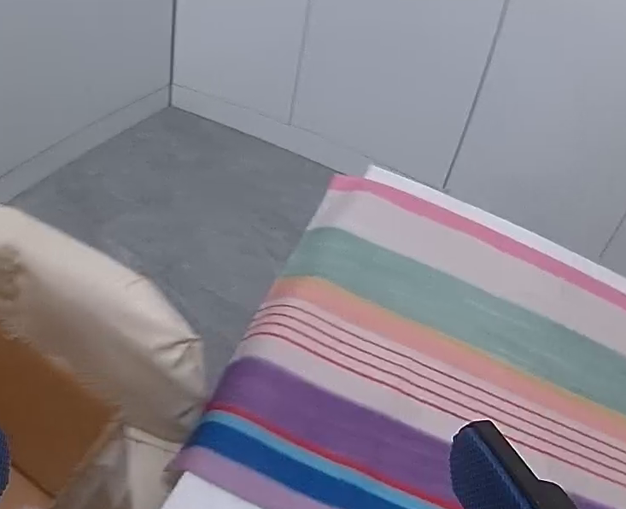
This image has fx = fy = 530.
Say the depth of the surface at (x=329, y=112). Measure in mm. A rough figure will do. -> 1378 millimeters
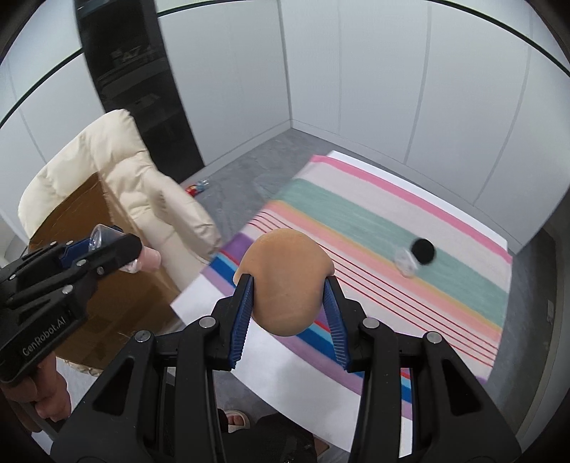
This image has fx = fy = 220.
Say the depth of the surface at (x=383, y=162). Measure in mm. A rough figure will do. -> 1177 millimeters
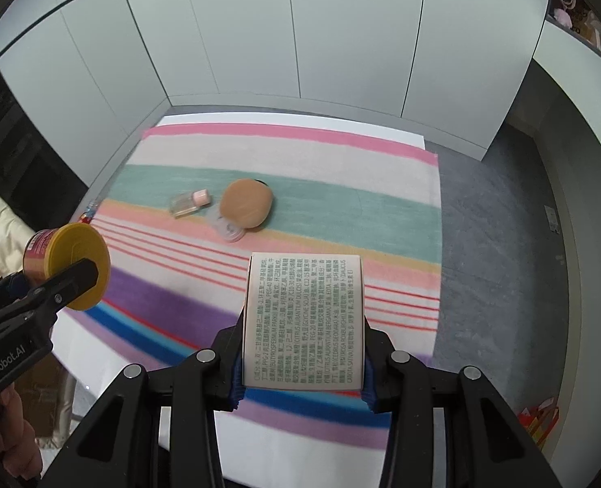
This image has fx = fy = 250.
Say the depth of the surface at (x=206, y=60). Measure in mm. A rough figure will do. -> 925 millimeters
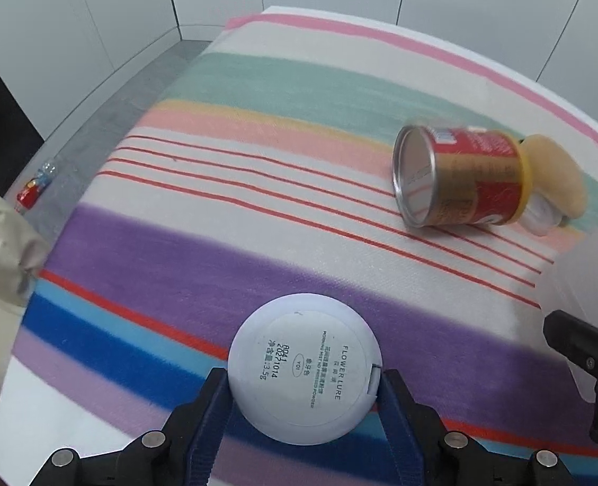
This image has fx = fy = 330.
Say the depth of the surface at (x=144, y=188). Measure in mm. A rough figure will do. -> 186 millimeters
